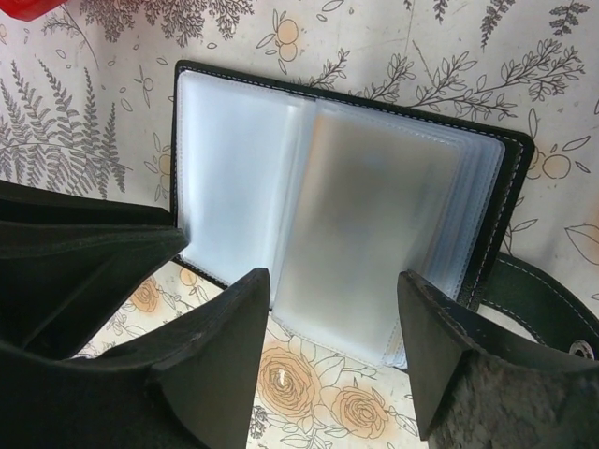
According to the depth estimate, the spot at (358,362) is 18.1 centimeters from the camera.
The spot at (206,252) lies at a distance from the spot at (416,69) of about 13.1 centimeters.
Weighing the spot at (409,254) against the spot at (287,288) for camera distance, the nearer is the spot at (409,254).
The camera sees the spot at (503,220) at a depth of 13.7 centimeters.
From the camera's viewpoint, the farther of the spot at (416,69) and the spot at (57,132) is the spot at (57,132).
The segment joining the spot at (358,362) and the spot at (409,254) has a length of 6.0 centimeters.
